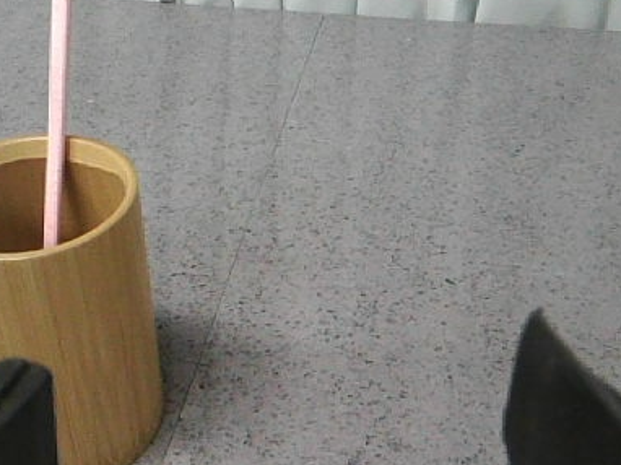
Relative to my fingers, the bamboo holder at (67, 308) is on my left.
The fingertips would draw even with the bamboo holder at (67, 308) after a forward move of 15.8 cm.
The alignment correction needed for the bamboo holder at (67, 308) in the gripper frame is 7.4 cm to the left and 7.0 cm down.
